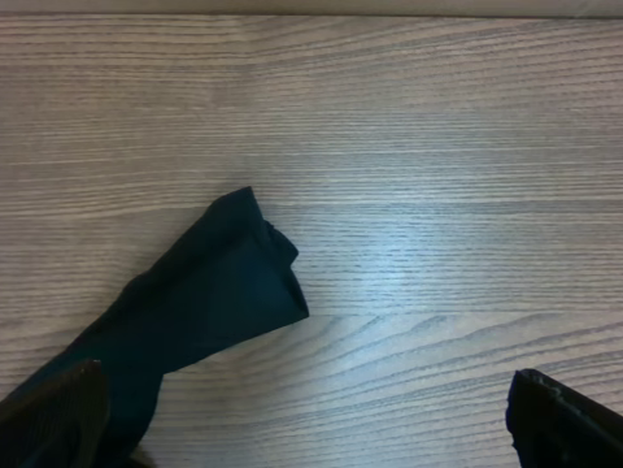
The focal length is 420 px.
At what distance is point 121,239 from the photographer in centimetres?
33.4

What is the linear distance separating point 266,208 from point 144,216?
0.320 feet

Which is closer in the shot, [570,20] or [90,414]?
[90,414]

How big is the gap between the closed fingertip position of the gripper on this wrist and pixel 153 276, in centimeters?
23.3

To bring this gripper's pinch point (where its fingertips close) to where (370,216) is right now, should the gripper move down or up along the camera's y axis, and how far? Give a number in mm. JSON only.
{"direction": "up", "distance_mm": 48}

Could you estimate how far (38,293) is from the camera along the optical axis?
0.33 m

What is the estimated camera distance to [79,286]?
12.94 inches

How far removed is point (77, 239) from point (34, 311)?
64 mm

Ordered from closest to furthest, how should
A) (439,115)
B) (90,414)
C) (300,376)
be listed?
1. (90,414)
2. (300,376)
3. (439,115)

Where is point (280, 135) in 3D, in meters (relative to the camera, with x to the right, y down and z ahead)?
(-0.025, -0.081, 0.348)

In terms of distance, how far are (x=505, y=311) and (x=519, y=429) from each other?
0.903ft

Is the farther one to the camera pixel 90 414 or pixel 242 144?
pixel 242 144

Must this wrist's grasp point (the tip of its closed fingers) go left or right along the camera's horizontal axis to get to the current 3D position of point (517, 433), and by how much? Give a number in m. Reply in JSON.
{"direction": "right", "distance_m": 0.046}

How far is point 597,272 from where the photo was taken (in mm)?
347

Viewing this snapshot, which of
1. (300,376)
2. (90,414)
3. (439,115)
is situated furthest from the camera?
(439,115)

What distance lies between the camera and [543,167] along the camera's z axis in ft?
1.16

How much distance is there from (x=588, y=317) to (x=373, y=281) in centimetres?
18.0

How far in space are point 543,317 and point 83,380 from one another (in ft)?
1.15

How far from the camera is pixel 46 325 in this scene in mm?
325

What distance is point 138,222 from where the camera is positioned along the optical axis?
336 mm

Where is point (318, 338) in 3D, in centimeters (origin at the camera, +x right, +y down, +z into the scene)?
(0.6, 8.2, 33.3)

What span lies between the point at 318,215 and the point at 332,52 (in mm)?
140

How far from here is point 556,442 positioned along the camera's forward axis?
78 millimetres

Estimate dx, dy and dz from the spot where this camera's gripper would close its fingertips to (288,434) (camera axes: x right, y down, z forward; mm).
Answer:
(-16, 121, 229)

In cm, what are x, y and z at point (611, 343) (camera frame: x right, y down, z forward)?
(24.6, 9.0, 34.2)

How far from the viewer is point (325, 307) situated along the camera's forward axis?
13.21 inches
